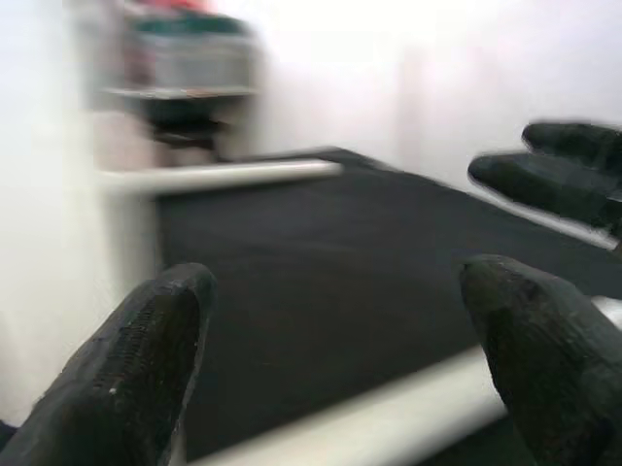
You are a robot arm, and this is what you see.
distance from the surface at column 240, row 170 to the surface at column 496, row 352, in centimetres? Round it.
77 centimetres.
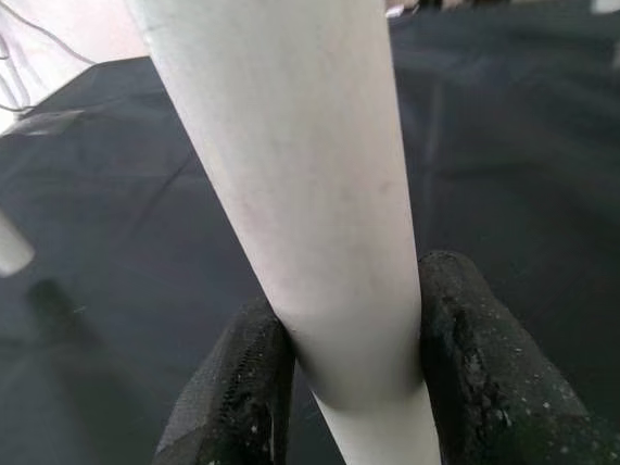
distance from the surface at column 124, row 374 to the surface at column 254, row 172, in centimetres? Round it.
23 centimetres.
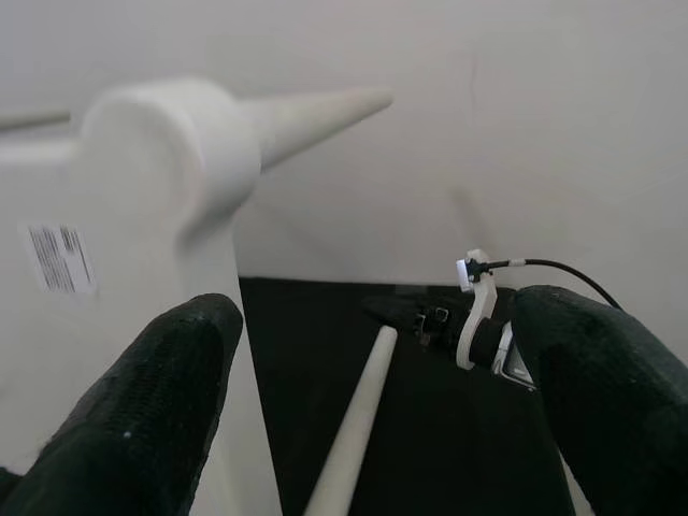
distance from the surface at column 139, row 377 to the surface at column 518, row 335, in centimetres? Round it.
8 centimetres.
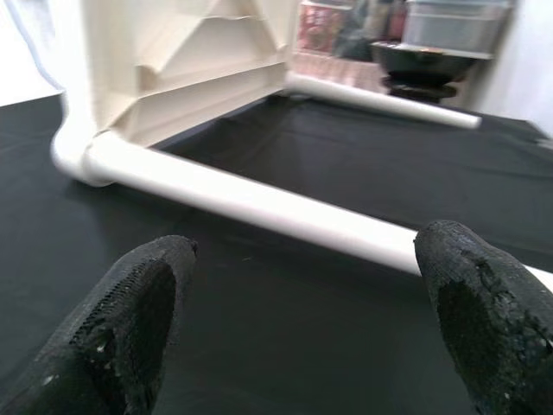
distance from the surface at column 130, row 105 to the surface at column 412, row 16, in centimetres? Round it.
103 centimetres.
